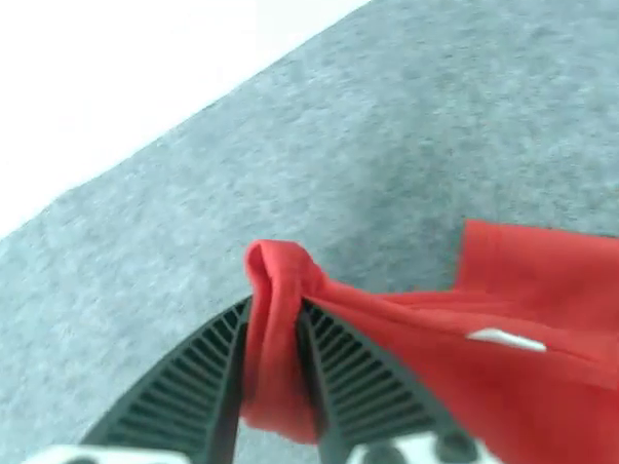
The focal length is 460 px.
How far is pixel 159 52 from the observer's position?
36.4 centimetres

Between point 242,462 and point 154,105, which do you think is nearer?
point 242,462

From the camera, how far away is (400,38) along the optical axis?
0.33 metres

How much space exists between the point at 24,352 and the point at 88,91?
20.7 cm

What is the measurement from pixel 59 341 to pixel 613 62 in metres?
0.41

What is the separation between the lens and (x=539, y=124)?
0.28 meters

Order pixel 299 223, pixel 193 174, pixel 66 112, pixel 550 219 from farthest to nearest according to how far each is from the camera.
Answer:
pixel 66 112
pixel 193 174
pixel 299 223
pixel 550 219

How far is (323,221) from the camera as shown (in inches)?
11.92

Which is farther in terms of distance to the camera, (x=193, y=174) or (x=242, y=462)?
(x=193, y=174)

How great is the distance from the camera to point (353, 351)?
0.11m

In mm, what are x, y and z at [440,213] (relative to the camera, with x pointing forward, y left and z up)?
(284, -80, 12)

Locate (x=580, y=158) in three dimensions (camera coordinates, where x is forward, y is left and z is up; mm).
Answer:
(272, -157, 43)

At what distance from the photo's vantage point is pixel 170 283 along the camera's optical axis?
0.32 m

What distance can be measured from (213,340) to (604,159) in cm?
25.6

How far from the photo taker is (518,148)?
0.28 meters

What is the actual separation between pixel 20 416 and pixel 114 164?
192 mm

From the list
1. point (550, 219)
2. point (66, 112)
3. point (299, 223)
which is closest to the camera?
point (550, 219)

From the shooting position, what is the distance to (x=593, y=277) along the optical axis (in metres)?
0.22

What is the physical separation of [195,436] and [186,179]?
279 mm

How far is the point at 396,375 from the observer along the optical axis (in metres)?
0.10

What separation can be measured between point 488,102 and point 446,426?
0.853 ft

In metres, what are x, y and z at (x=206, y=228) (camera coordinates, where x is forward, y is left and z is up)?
(0.325, 0.072, 0.003)

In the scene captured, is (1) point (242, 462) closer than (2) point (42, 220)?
Yes
